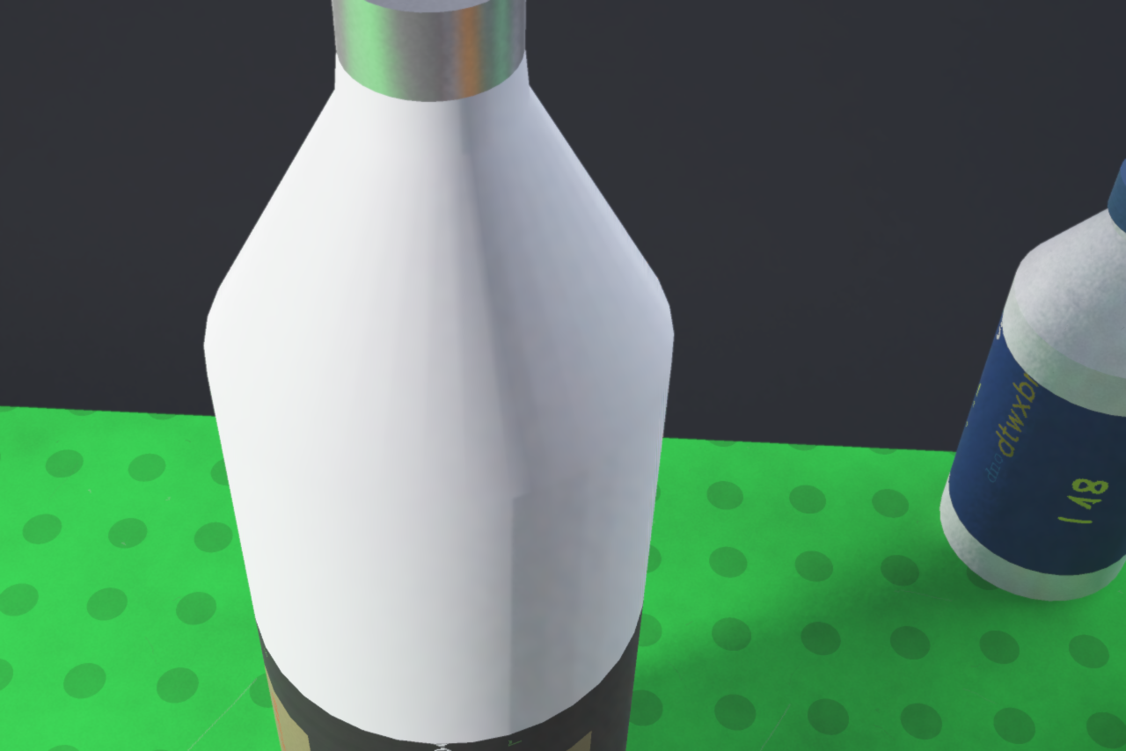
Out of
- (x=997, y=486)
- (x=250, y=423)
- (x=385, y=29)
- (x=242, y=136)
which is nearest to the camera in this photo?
(x=385, y=29)

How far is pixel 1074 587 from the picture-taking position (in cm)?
53.1

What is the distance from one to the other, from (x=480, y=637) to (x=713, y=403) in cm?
128.3

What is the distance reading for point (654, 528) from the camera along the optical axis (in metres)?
0.553

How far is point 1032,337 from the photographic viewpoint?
47.1cm

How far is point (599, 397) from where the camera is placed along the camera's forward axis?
10.49 inches

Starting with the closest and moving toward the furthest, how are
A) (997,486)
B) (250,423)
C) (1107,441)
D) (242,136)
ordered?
(250,423), (1107,441), (997,486), (242,136)

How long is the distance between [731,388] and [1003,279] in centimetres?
36.1

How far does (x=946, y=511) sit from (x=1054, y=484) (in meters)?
0.062

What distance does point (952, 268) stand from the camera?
1.714 metres

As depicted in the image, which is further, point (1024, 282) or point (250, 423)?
point (1024, 282)

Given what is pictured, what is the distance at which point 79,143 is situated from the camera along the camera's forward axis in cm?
181.8

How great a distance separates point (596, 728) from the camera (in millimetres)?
341

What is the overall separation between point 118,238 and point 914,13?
3.555ft

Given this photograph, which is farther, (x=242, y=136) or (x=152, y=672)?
(x=242, y=136)

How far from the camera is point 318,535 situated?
27.4 cm

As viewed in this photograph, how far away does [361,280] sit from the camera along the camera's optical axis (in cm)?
25.0

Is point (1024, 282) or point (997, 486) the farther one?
point (997, 486)

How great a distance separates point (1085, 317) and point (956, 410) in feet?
3.727

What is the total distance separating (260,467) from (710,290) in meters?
1.426

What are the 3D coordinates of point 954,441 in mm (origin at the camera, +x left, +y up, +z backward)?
(-392, -66, -1537)

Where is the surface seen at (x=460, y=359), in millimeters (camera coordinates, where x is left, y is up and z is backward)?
(17, 3, -252)

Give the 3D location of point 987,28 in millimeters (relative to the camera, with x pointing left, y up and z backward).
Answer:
(-565, 462, -2046)
